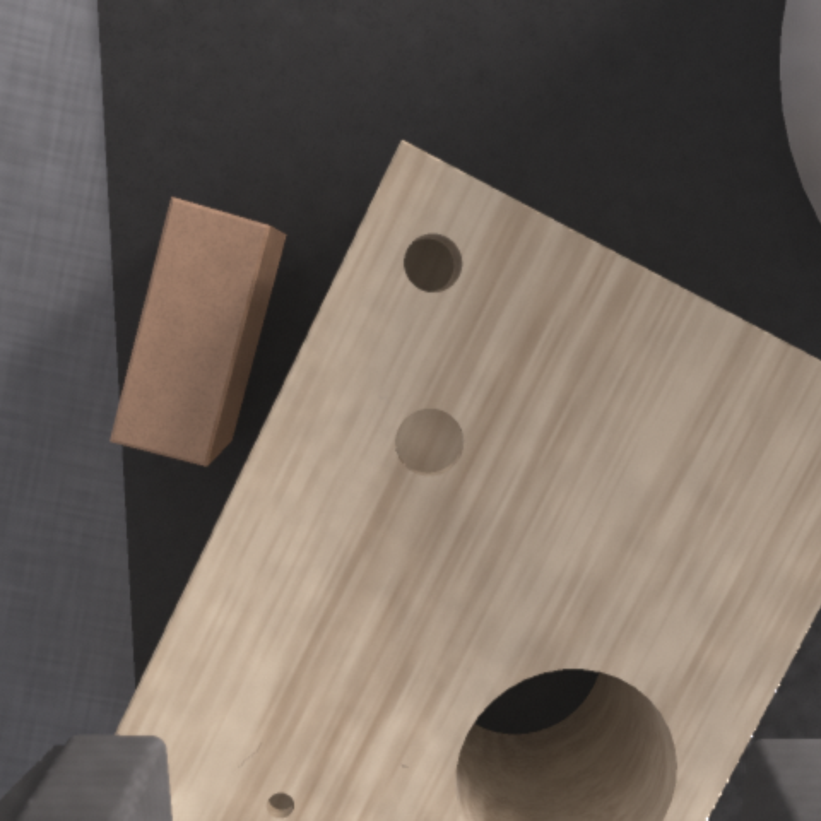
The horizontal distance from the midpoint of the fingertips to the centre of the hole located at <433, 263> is 2.4 inches.
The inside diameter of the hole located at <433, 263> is 0.4 inches.
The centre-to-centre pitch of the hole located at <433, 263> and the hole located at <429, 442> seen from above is 1.4 inches.
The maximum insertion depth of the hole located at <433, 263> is 0.8 inches.
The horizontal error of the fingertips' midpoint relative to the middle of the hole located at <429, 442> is 1.0 inches.
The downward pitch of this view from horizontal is 82°.
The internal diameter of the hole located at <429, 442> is 0.5 inches.
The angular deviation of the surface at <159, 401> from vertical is 90°.
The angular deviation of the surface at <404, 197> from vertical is 90°.
